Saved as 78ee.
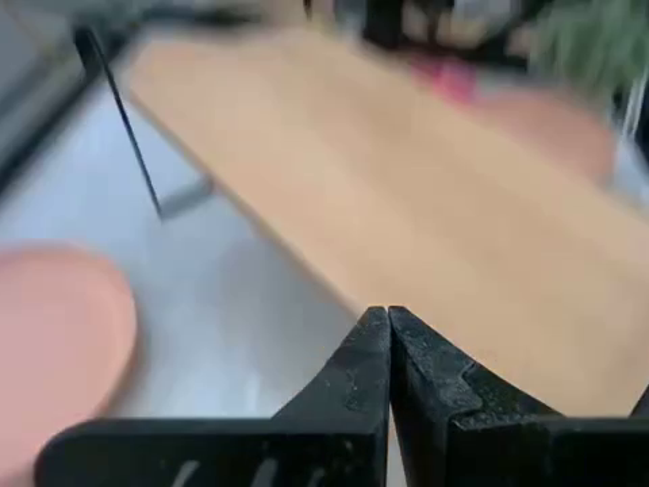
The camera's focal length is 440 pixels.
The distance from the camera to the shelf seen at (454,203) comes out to 26.4 centimeters.
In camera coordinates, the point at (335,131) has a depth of 29.9 centimeters.
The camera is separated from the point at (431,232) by 25.0 centimeters.
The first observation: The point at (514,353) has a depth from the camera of 20.5 centimeters.
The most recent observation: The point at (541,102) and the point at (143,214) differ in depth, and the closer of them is the point at (143,214).
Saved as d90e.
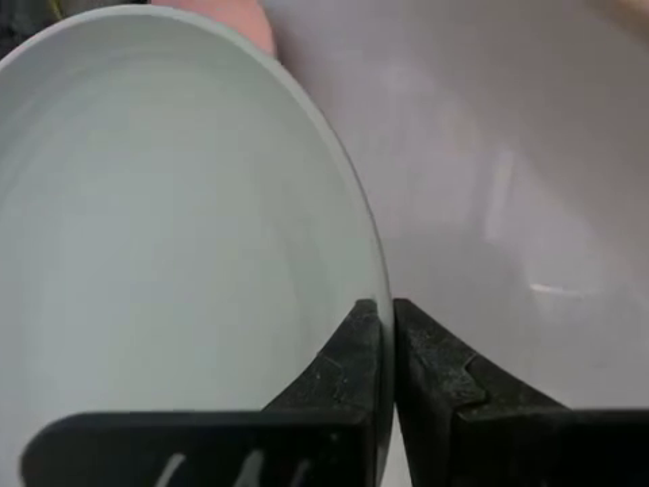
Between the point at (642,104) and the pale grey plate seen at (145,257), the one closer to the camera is the pale grey plate seen at (145,257).
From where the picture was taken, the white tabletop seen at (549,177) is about 22.6 centimeters away.
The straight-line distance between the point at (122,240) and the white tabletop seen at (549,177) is 20.5 centimeters.
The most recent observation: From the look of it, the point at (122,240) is 15.8 centimeters from the camera.
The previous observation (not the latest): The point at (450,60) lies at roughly 62.8 centimeters from the camera.
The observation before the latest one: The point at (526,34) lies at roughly 59.6 centimeters from the camera.
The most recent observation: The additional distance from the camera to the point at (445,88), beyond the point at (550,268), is 4.7 centimeters.
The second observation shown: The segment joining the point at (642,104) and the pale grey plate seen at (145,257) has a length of 23.7 centimeters.
